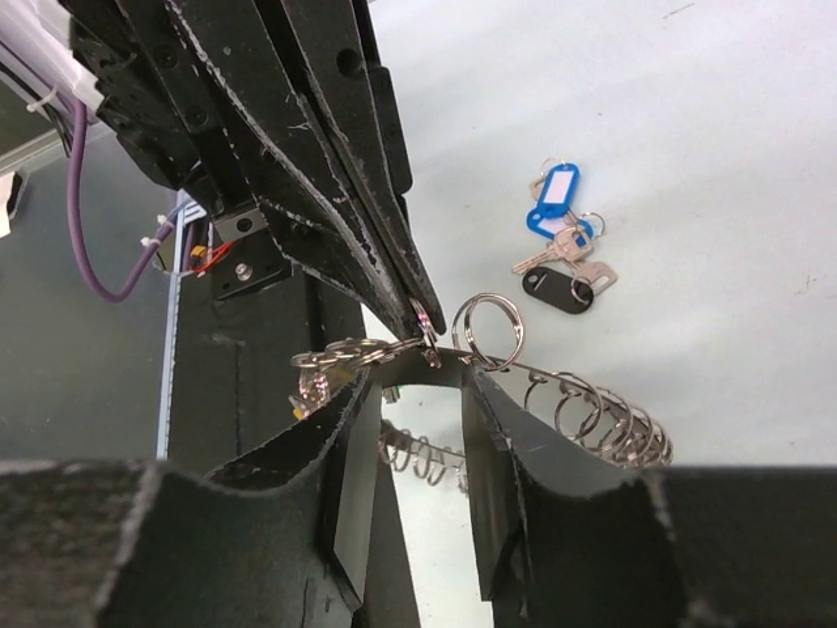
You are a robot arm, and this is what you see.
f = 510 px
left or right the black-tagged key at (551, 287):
Right.
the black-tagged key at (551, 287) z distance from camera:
0.324 m.
